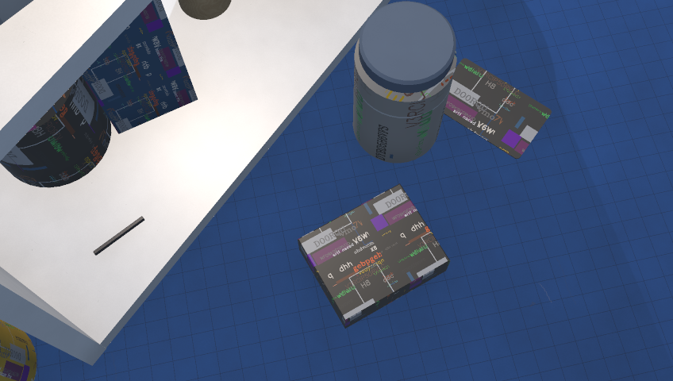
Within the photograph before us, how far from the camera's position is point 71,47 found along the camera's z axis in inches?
13.29

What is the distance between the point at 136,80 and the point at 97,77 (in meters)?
0.032

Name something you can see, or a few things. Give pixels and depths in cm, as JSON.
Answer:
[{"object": "box", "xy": [373, 255], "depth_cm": 55.9}, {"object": "card", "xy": [494, 109], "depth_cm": 63.2}]

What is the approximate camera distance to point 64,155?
1.817 feet

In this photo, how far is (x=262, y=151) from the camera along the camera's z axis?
24.08 inches

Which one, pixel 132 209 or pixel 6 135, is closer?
pixel 6 135

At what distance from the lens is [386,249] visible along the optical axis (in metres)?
0.561

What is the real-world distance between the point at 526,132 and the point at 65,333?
0.377 m

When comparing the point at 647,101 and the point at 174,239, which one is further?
the point at 647,101

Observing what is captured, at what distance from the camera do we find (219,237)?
59.5 cm

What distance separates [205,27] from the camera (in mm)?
646

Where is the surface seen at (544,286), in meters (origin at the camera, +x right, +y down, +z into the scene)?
(0.156, 0.071, 0.579)

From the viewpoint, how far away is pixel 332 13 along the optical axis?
0.650 metres

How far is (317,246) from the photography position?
1.844 ft

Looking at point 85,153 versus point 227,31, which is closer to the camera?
point 85,153

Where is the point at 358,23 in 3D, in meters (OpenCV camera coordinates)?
(0.018, -0.139, 0.646)

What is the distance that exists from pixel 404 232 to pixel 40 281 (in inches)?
10.58

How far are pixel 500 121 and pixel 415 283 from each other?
159 millimetres
